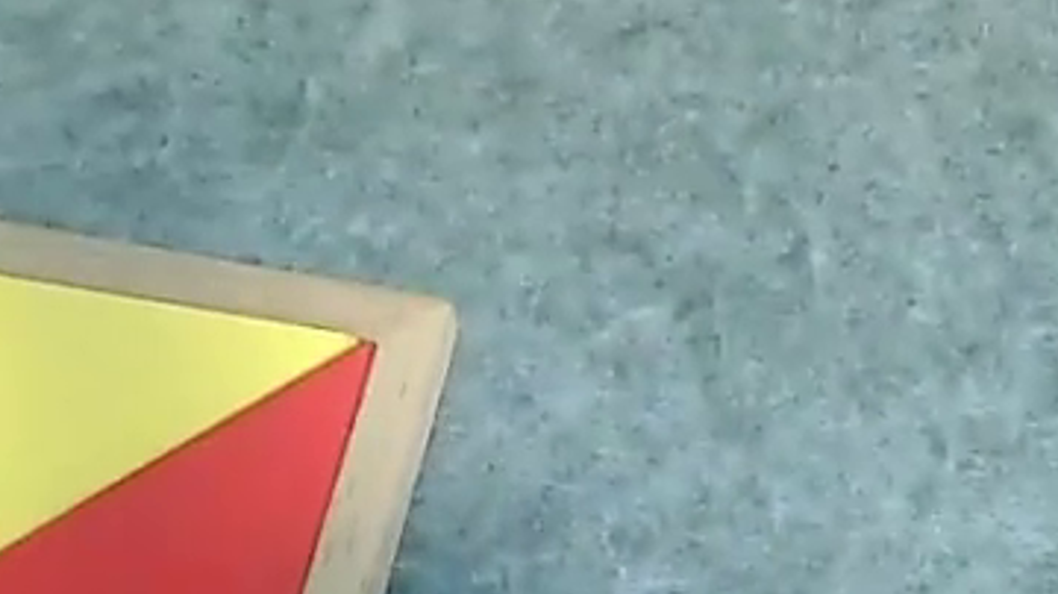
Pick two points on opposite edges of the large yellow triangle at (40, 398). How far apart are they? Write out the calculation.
Physical size ≈ 4.0 cm
Opposite edges: (17, 540), (59, 287)
Size in the image = √((59 - 17)² + (540 - 287)²) = 256 px
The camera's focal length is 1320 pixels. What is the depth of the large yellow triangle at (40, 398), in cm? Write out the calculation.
Distance = focal length · physical size / size in the image = 1320 · 4.0 / 256 = 20.6 cm
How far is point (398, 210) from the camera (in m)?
0.221
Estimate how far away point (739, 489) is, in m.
0.205
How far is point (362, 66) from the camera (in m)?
0.232
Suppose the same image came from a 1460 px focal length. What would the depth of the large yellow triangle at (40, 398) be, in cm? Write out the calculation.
Distance = focal length · physical size / size in the image = 1460 · 4.0 / 256 = 22.8 cm
